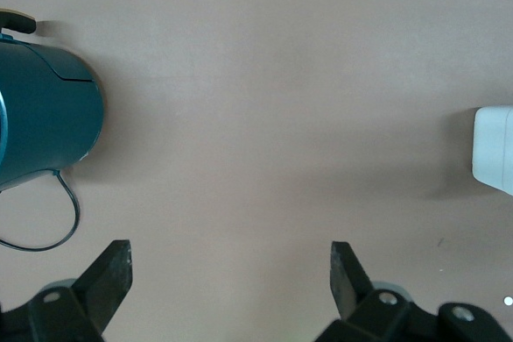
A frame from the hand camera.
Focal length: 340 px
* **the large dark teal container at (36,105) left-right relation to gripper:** left
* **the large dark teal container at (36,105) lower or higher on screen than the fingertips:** higher
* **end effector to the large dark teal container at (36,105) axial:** 27.9 cm
